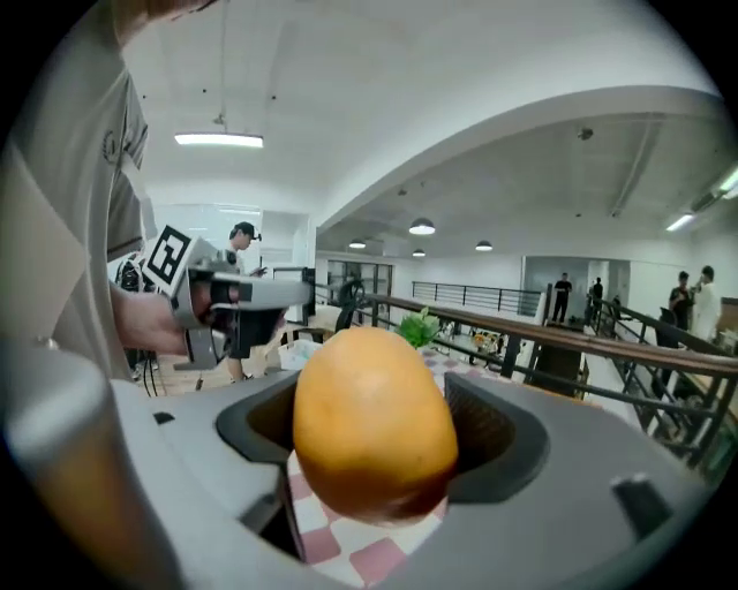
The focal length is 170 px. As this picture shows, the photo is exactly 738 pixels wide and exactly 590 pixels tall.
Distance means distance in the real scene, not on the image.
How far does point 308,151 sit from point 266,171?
0.893 meters

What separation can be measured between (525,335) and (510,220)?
18.934 feet

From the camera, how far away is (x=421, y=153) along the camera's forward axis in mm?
1091

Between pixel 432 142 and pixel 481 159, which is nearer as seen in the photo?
pixel 432 142

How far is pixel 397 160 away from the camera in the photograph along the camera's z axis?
1.311 meters

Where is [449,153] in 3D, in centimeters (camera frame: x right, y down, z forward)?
(55.3, -102.1, 102.8)

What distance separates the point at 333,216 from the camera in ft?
8.654

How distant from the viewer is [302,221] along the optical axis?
129.57 inches

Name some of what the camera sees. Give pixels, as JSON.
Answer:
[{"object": "orange-yellow food", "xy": [371, 415]}]

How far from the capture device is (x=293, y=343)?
123.6 centimetres

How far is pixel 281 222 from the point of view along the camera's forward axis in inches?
125.44

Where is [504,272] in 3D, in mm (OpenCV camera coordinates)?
(4501, -669, 5188)

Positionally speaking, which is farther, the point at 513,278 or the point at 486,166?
the point at 513,278

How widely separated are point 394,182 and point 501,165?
9.116ft

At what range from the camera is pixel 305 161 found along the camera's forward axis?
2801 mm

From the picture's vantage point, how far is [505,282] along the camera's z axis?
516.5 centimetres

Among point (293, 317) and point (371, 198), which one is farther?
point (371, 198)

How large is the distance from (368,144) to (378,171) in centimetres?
60.8
